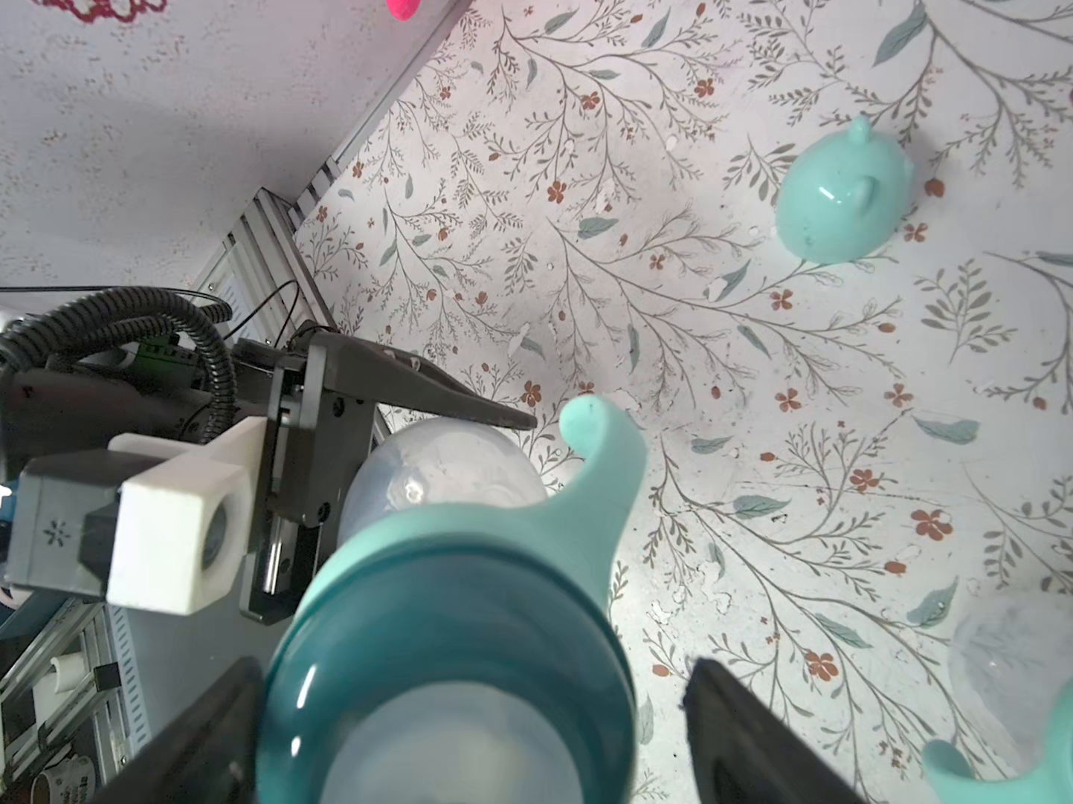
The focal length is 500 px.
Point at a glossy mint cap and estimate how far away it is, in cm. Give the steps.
Location: (842, 203)
Edges: (798, 159), (890, 235)
Apparent size = √((890 − 798)² + (235 − 159)²) = 119 px
Actual size ≈ 6.6 cm
Distance from the camera = focal length × actual size / apparent size = 500 × 6.6 / 119 = 27.7 cm
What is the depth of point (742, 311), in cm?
33.8
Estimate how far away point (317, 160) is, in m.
0.658
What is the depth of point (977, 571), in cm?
26.3
